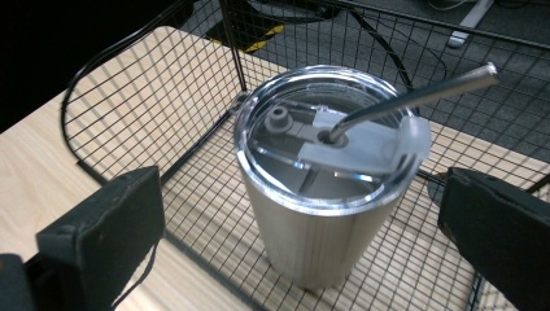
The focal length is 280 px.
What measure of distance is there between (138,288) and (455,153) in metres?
0.355

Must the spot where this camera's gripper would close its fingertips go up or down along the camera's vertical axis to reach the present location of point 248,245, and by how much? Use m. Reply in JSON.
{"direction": "down", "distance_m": 0.082}

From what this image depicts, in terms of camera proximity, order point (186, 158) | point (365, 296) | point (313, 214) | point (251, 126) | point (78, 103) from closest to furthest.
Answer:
point (313, 214) → point (251, 126) → point (365, 296) → point (186, 158) → point (78, 103)

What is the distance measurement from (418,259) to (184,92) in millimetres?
358

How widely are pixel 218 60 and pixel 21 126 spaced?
0.996 feet

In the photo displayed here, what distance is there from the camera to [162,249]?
0.282m

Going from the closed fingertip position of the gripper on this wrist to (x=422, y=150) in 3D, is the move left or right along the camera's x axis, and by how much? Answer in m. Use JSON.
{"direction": "right", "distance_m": 0.051}

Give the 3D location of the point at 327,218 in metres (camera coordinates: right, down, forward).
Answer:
(0.021, 0.025, 0.113)

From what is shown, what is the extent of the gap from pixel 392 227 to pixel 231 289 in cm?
16.1

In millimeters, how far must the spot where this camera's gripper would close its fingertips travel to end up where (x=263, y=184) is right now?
17

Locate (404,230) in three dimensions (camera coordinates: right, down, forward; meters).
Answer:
(0.123, 0.071, 0.268)

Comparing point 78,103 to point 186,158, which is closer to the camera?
point 186,158

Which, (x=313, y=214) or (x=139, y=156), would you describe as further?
(x=139, y=156)

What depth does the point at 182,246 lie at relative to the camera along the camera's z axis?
277 mm

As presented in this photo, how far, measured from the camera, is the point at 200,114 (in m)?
0.380

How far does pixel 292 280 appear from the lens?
23.5cm

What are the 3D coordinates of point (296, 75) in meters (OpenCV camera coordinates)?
(0.012, -0.044, 0.157)

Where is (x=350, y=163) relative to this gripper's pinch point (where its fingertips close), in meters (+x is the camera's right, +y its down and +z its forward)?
(0.025, -0.003, 0.014)

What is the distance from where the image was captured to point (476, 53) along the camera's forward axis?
1.303 meters

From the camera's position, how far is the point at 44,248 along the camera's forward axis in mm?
54

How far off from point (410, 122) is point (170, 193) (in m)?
0.270

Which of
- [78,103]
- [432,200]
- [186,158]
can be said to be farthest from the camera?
[78,103]

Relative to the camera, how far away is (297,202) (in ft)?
0.378

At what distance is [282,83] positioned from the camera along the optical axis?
15.5 cm

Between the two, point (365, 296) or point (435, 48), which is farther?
point (435, 48)

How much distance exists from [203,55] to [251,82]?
113mm

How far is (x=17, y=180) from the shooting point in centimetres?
35.4
